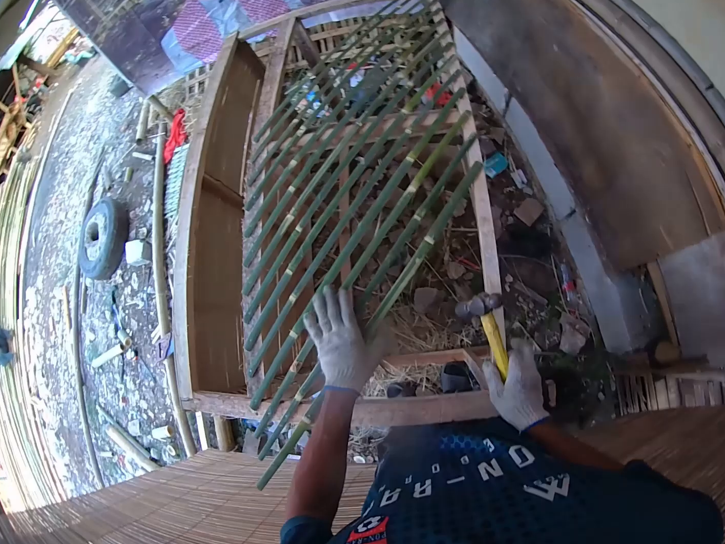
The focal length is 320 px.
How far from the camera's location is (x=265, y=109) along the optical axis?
2.401 ft

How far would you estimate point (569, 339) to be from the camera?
107.2cm

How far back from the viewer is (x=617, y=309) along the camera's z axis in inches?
36.86

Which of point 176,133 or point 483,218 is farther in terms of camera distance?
point 176,133

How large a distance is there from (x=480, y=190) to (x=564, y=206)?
0.808 metres

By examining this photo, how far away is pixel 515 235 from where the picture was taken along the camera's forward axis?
1319 mm

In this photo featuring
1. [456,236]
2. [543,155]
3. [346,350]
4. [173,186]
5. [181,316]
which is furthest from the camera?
[173,186]

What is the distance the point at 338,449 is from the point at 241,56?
1.307 metres

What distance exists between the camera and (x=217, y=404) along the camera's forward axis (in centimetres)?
62.5

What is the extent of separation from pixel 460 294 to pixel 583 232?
1.937 feet

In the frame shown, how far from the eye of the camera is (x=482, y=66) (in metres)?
1.237

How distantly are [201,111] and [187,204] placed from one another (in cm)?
30.9

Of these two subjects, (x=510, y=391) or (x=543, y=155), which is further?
(x=543, y=155)

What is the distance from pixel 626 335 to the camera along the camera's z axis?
0.880m

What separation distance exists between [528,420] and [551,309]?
0.948m

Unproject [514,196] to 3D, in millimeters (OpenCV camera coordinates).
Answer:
(706, -359, 1325)

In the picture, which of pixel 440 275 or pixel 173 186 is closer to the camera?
pixel 440 275

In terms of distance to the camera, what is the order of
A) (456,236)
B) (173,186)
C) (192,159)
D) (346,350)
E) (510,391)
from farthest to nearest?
(173,186) → (456,236) → (192,159) → (346,350) → (510,391)

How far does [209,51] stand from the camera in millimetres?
1343

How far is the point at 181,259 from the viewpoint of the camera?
0.716m

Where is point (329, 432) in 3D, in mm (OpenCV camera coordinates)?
(-57, 244, 436)

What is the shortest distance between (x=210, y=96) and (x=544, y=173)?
132.5 cm

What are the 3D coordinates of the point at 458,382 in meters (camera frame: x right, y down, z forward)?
(0.414, 0.486, 1.280)
